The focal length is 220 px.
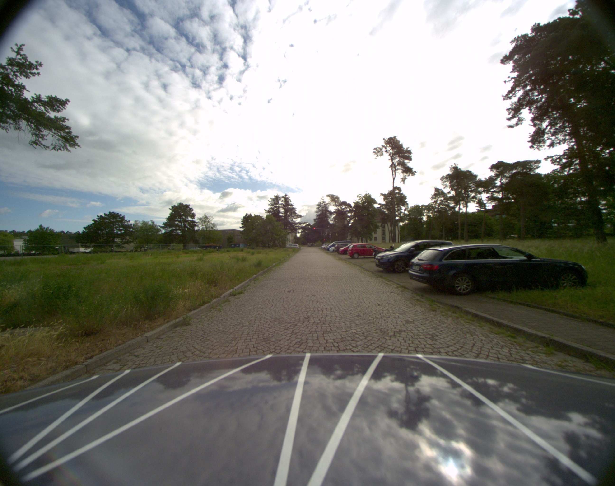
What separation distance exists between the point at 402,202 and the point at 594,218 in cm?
4730

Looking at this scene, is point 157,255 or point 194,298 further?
point 157,255

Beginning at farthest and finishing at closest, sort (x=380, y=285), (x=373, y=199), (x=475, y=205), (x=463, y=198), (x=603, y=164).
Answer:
1. (x=373, y=199)
2. (x=475, y=205)
3. (x=463, y=198)
4. (x=603, y=164)
5. (x=380, y=285)

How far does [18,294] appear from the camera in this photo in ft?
19.4

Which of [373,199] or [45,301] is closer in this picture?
[45,301]

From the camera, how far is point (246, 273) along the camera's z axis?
11208 millimetres

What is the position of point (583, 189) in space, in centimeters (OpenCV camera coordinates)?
(2307, -467, 1811)

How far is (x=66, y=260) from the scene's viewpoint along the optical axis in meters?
21.8

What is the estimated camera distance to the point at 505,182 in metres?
50.3

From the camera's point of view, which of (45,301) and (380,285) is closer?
(45,301)

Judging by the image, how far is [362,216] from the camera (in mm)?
72743

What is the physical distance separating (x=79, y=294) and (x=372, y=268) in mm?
13410

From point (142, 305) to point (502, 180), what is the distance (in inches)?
2819

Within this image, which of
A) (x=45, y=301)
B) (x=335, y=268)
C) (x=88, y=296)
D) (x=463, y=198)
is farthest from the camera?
(x=463, y=198)

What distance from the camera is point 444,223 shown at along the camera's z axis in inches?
2996

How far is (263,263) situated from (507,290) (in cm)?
1307

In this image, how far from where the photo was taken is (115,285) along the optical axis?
305 inches

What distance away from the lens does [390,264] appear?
10.7 metres

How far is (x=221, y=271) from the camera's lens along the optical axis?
9721 mm

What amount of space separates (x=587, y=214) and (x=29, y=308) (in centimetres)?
3288

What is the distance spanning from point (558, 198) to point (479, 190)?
39683 mm

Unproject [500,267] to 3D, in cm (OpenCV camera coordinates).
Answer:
(540, 63, 609)

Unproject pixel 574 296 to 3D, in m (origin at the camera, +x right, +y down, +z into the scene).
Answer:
(5.88, 1.13, 4.78)
